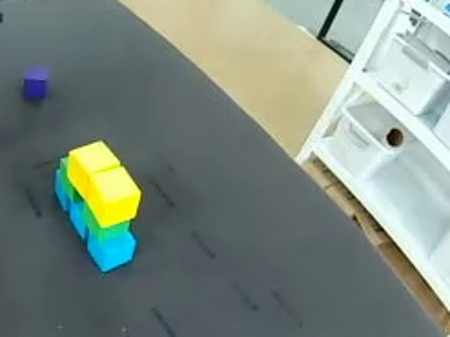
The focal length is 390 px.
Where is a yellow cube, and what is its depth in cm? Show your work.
Position in the image: (113, 199)
Endpoints: (100, 171), (125, 222)
Size in the image = √((125 - 100)² + (222 - 171)²) = 57 px
Actual size ≈ 4.3 cm
Distance from the camera = focal length · actual size / size in the image = 390 · 4.3 / 57 = 29.4 cm
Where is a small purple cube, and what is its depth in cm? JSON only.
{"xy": [37, 75], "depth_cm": 44.2}
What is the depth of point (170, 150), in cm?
46.2
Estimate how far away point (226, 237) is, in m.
0.399
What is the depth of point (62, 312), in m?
0.301
